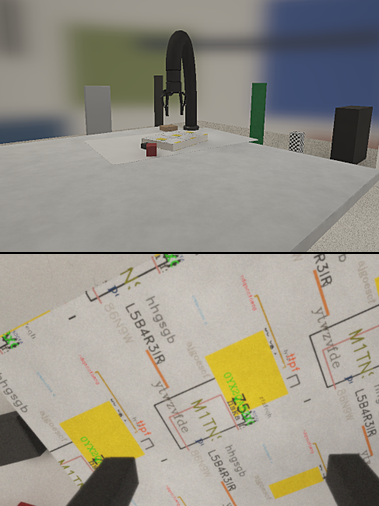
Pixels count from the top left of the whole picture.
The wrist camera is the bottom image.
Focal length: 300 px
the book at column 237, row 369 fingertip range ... 3.5 in
